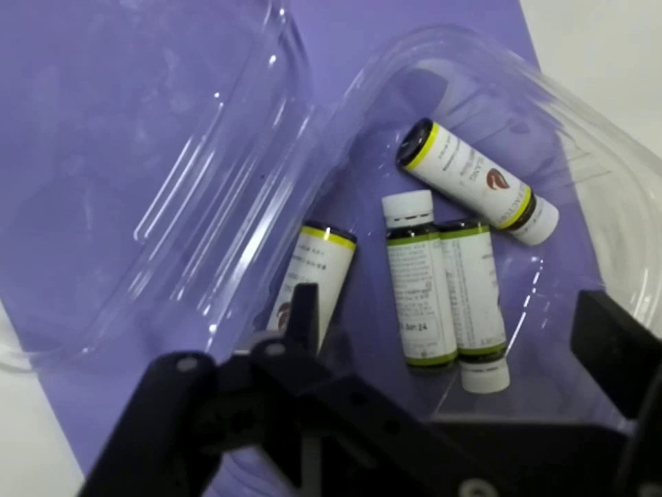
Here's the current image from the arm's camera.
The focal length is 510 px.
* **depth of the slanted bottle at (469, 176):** 215 mm
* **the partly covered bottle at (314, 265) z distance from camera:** 203 mm
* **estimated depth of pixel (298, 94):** 220 mm
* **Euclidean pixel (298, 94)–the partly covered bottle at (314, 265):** 76 mm
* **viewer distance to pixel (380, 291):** 232 mm
